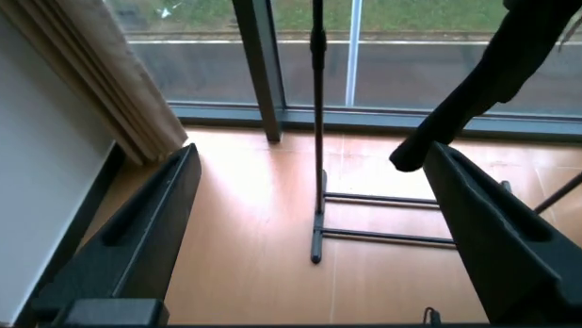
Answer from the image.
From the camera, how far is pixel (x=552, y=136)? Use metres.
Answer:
Close to 1.410 m.
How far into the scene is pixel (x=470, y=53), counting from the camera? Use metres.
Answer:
The camera is 1.220 m from pixel (x=470, y=53).
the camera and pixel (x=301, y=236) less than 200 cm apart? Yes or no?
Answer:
Yes.
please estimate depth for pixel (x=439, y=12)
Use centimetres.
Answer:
About 111.4 cm from the camera.
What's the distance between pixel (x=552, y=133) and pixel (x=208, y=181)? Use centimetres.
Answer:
164.2 cm
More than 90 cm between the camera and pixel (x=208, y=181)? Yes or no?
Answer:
Yes.
